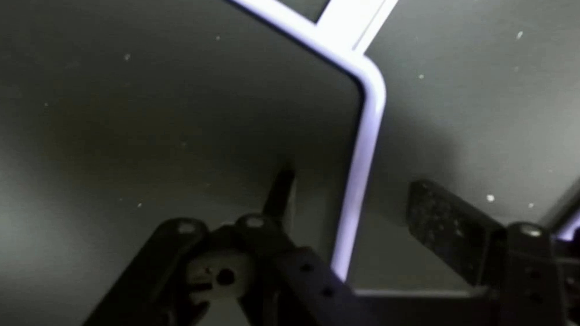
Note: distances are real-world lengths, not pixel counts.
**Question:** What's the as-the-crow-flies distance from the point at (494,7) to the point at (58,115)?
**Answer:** 158 mm.

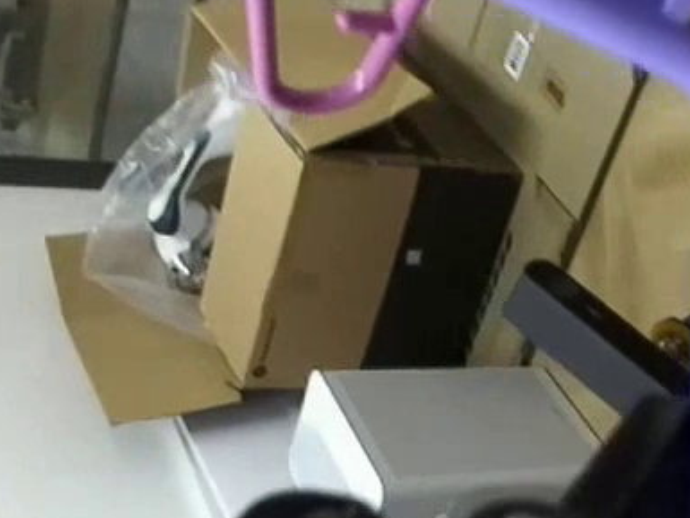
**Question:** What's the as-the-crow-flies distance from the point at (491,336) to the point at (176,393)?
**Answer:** 724 mm.

